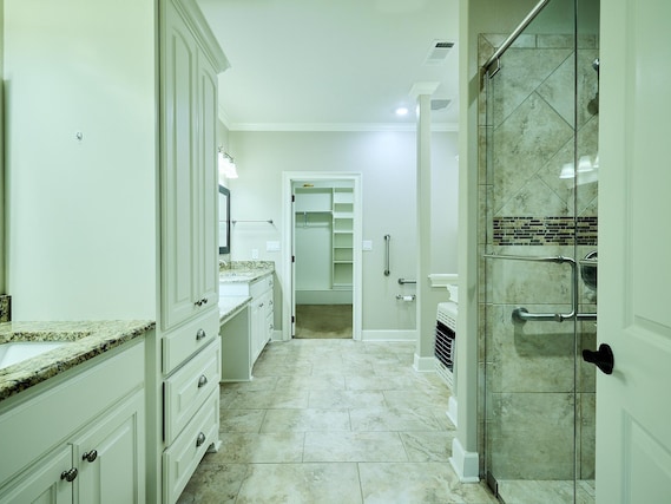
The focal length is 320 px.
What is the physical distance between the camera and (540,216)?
1.60 meters

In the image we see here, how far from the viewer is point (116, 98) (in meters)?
1.17

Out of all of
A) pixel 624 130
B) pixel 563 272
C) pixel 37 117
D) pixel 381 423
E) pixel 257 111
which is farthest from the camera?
pixel 257 111

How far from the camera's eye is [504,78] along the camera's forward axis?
157 cm

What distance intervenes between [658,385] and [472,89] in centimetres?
145

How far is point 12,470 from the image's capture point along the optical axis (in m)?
0.68

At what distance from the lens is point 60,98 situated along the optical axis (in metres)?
1.17

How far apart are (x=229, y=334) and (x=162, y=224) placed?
1.84m

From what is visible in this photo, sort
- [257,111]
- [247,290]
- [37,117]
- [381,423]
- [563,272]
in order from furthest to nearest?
[257,111] → [247,290] → [381,423] → [563,272] → [37,117]

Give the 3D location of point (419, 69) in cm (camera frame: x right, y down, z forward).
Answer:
(73, -161, 279)

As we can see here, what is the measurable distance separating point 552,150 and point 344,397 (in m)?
2.16

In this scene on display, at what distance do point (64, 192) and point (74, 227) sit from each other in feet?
0.44

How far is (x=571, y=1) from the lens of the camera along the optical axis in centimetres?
133

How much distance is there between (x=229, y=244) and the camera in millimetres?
3940

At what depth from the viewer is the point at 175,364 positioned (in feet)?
4.30

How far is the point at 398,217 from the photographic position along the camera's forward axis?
13.2 feet

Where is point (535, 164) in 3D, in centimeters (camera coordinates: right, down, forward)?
(101, -44, 160)

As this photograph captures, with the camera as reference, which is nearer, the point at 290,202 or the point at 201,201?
the point at 201,201

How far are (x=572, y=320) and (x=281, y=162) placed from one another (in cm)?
344

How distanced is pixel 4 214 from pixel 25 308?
0.37m

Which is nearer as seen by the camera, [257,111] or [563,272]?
[563,272]

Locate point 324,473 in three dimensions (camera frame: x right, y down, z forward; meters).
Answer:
(-0.06, 1.17, 1.67)

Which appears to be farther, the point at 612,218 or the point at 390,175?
the point at 390,175
